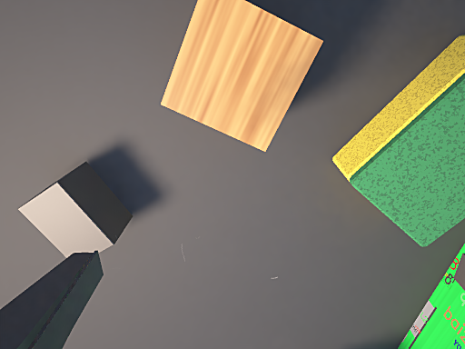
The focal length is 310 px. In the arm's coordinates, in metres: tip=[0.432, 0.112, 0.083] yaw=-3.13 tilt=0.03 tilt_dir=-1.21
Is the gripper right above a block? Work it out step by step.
Block: pixel (239, 69)
Spot straight below the gripper: (258, 145)
Offset right in the picture ≈ -0.010 m
Offset up in the picture ≈ 0.047 m
Picture right, in the arm's axes = (cos(yaw), sin(yaw)) = (cos(-3.13), sin(-3.13)) = (-1.000, -0.012)
Picture up, in the arm's axes = (-sin(yaw), cos(yaw)) = (0.012, -1.000)
Move = offset right × picture right + offset up × picture up = -0.010 × (-1.000, -0.012) + 0.047 × (0.012, -1.000) = (0.011, -0.047) m
Goal = tip + move = (0.432, 0.112) + (0.011, -0.047) = (0.443, 0.065) m
Distance to move = √(0.011² + (-0.047)²) = 0.048 m
Lined up (within 0.02 m)? 0.048 ≥ 0.02, so no
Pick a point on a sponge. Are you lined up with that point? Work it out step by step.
Sponge: pixel (416, 151)
Spot straight below the gripper: (258, 145)
Offset right in the picture ≈ 0.072 m
Offset up in the picture ≈ 0.009 m
Picture right, in the arm's axes = (cos(yaw), sin(yaw)) = (cos(-3.13), sin(-3.13)) = (-1.000, -0.012)
Picture up, in the arm's axes = (-sin(yaw), cos(yaw)) = (0.012, -1.000)
Move = offset right × picture right + offset up × picture up = 0.072 × (-1.000, -0.012) + 0.009 × (0.012, -1.000) = (-0.072, -0.010) m
Goal = tip + move = (0.432, 0.112) + (-0.072, -0.010) = (0.360, 0.102) m
Distance to move = √((-0.072)² + (-0.010)²) = 0.073 m
Lined up (within 0.02 m)? 0.073 ≥ 0.02, so no
